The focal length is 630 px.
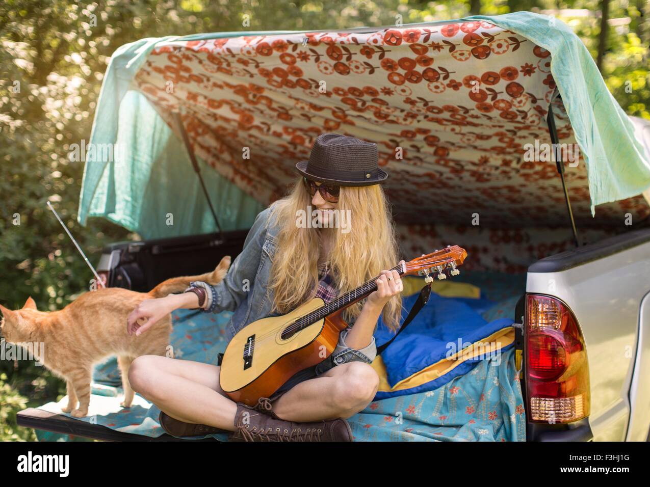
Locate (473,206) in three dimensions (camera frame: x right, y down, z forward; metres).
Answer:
(1.14, -0.28, 4.78)

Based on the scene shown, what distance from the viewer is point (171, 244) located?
3874 millimetres

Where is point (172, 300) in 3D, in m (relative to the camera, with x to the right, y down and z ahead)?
(-0.65, 0.24, 2.69)

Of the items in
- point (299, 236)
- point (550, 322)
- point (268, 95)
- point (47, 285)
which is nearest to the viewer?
point (550, 322)

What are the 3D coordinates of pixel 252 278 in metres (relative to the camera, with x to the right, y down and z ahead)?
(-0.34, 0.16, 2.95)

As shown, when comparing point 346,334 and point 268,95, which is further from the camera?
point 268,95

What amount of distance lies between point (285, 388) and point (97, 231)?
12.9 ft

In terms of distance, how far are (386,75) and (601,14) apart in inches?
328

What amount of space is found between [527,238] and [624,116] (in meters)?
2.63

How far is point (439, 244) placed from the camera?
562 centimetres

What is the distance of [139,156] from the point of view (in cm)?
382

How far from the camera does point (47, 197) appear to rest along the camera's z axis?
5.32 meters

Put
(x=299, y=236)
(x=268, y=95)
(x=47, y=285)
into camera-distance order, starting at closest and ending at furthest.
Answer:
(x=299, y=236), (x=268, y=95), (x=47, y=285)

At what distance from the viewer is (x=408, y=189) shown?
4.61 metres

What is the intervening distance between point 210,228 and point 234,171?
0.47 meters

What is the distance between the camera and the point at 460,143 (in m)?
3.53

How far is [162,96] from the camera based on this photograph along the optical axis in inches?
145

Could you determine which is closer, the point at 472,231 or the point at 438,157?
the point at 438,157

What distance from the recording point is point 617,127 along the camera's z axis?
2601 millimetres

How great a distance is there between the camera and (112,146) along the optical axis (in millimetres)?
3387

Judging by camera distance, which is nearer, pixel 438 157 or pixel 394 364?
pixel 394 364

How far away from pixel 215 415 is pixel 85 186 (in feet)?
5.15
